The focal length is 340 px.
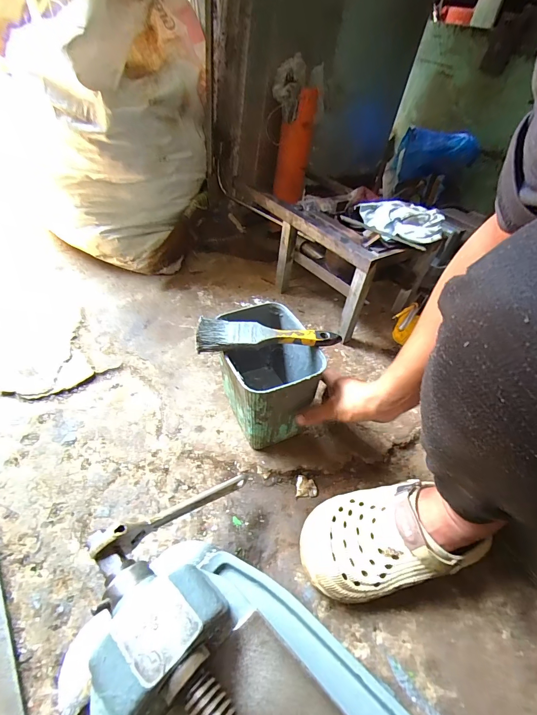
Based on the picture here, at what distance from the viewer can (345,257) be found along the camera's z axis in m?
0.621

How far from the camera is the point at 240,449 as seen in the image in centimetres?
53.6

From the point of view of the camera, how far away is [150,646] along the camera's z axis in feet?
0.876

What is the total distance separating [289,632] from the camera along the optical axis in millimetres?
373

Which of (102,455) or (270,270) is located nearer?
(102,455)

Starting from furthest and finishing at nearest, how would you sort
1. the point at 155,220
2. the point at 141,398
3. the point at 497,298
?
the point at 155,220 > the point at 141,398 > the point at 497,298

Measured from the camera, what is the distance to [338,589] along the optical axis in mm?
389

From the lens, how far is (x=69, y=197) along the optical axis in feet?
2.631

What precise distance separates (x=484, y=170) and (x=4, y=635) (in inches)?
65.74

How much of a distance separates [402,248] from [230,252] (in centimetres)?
51.4

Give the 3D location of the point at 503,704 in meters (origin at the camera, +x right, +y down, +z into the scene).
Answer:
(0.252, 0.372, 0.368)

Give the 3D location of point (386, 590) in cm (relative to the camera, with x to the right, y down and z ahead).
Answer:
(13.6, 26.8, 39.5)

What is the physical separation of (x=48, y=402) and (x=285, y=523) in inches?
17.47

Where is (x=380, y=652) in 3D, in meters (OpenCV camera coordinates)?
(0.126, 0.331, 0.386)

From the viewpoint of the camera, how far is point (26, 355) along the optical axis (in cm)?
65.7

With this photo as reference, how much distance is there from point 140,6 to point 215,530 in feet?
3.248

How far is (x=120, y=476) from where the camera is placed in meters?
0.506

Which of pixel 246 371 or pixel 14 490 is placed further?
pixel 246 371

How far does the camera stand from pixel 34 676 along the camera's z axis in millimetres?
342

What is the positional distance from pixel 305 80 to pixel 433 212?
510 millimetres

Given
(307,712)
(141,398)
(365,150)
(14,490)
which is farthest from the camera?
(365,150)

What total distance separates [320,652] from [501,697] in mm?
205

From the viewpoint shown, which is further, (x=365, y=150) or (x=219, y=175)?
(x=365, y=150)
